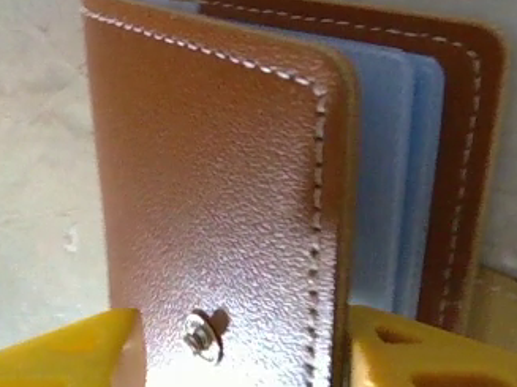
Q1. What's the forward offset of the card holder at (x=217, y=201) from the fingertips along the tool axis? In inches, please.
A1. 0.4 in

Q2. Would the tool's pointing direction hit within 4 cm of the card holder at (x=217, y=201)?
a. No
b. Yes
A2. b

